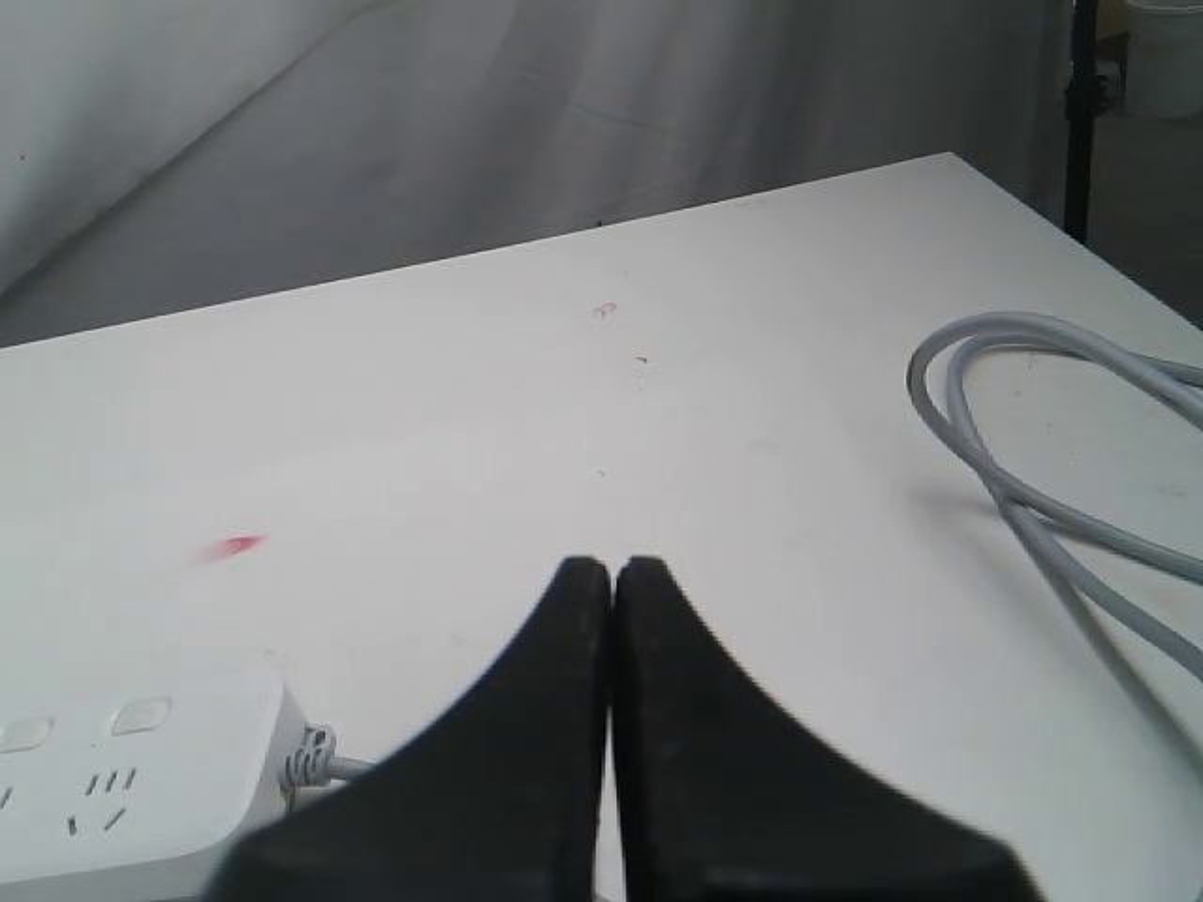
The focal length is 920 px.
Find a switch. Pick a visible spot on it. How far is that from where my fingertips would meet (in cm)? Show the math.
Where the fingertips would meet: at (612, 675), depth ≈ 12.0 cm
Switch: at (140, 715), depth ≈ 32.1 cm
Ahead = object depth - fingertip depth = 32.1 - 12.0 = 20.1 cm
Right of the fingertips ≈ -15.9 cm
Down from the fingertips ≈ 6.9 cm
Total distance = √(ahead² + right² + down²) = √(20.1² + (-15.9)² + 6.9²) = 26.5 cm
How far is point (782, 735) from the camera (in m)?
0.07
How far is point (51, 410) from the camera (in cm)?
57.7
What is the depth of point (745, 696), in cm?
8.2
